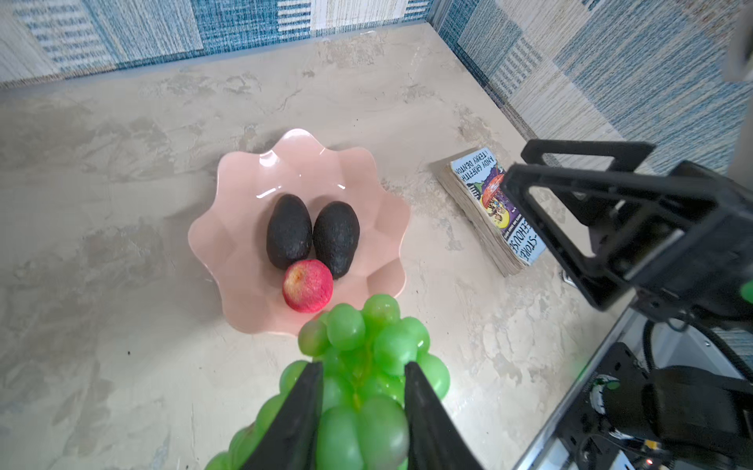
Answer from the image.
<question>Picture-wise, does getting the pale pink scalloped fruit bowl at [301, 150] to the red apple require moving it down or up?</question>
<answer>down</answer>
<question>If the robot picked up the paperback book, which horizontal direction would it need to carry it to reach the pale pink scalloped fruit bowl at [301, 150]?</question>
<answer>left</answer>
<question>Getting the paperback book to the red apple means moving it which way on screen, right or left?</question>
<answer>left</answer>
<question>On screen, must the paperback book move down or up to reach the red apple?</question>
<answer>down</answer>
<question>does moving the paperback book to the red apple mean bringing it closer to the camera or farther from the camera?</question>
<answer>closer</answer>
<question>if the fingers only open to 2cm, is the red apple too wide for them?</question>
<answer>yes</answer>
